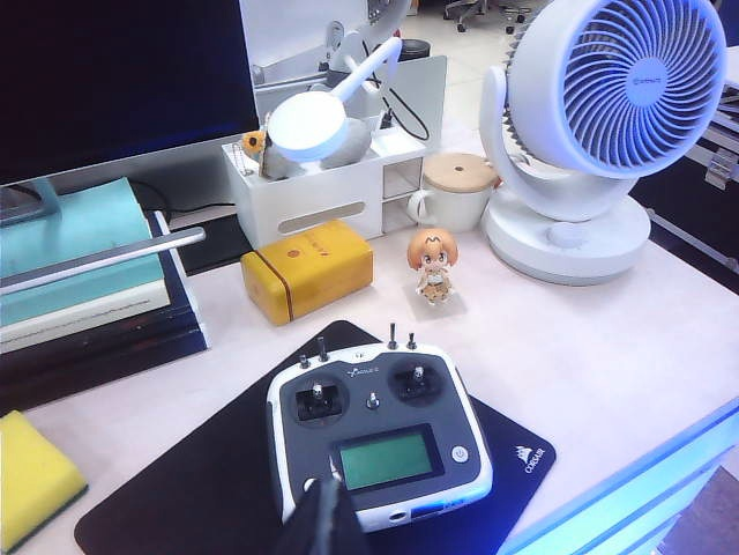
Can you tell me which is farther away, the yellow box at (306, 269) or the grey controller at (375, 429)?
the yellow box
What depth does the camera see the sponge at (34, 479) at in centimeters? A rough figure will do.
about 42 cm
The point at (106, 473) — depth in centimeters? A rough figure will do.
about 46 cm
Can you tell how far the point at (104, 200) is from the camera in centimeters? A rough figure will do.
about 61 cm
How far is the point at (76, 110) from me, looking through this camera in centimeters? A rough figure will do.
about 48 cm
